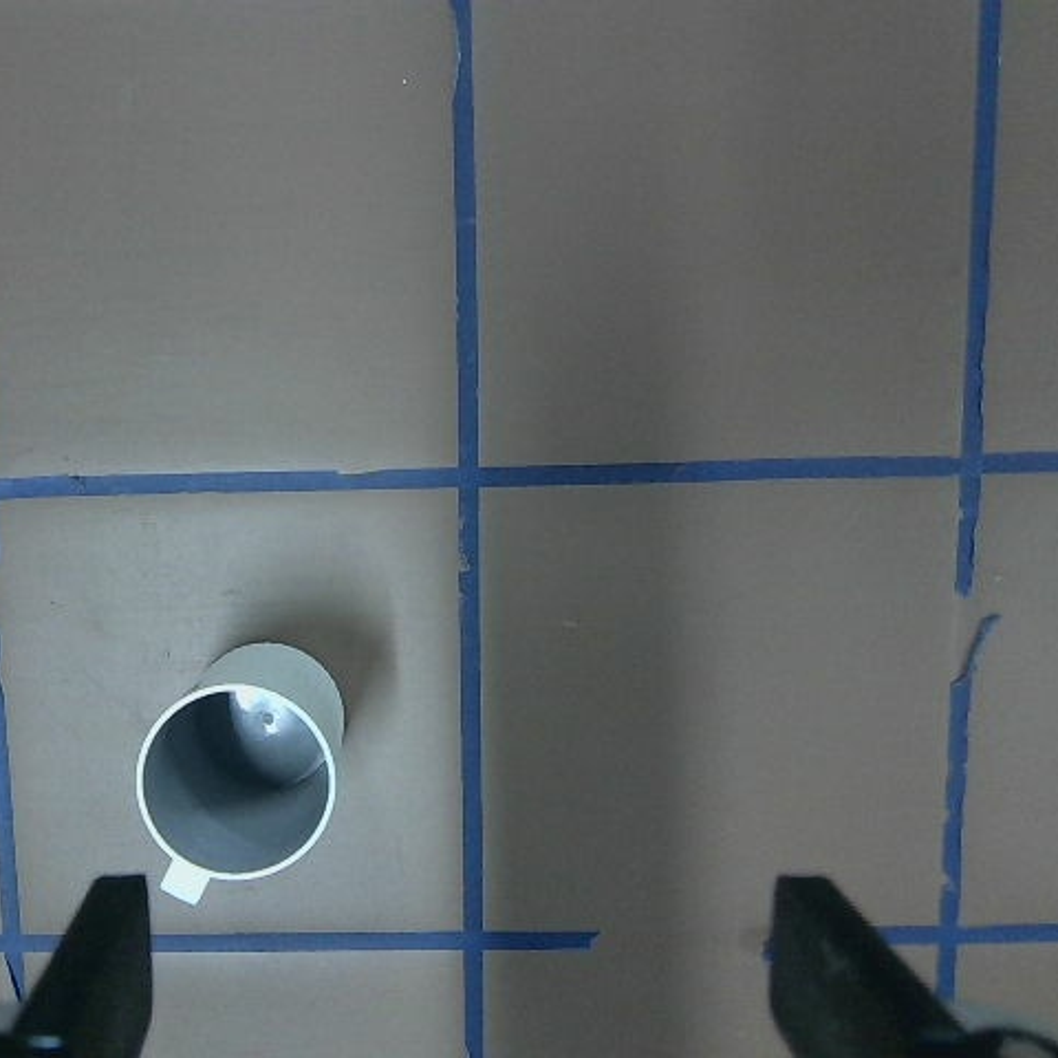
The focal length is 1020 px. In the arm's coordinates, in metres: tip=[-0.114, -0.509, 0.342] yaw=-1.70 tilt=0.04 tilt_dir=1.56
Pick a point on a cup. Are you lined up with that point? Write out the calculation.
Cup: at (239, 770)
Spot straight below the gripper: (427, 571)
Gap right in the picture ≈ -0.096 m
Gap up in the picture ≈ -0.100 m
Picture right, in the arm's axes = (cos(yaw), sin(yaw)) = (cos(-1.70), sin(-1.70)) = (-0.129, -0.992)
Picture up, in the arm's axes = (-sin(yaw), cos(yaw)) = (0.992, -0.129)
Move = gap right * picture right + gap up * picture up = -0.096 * (-0.129, -0.992) + (-0.100) * (0.992, -0.129) = (-0.087, 0.108) m
Goal = tip + move = (-0.114, -0.509) + (-0.087, 0.108) = (-0.201, -0.401) m
Distance to move = sqrt((-0.087)^2 + 0.108^2) = 0.139 m
Lined up (within 0.02 m)? 0.139 >= 0.02, so no
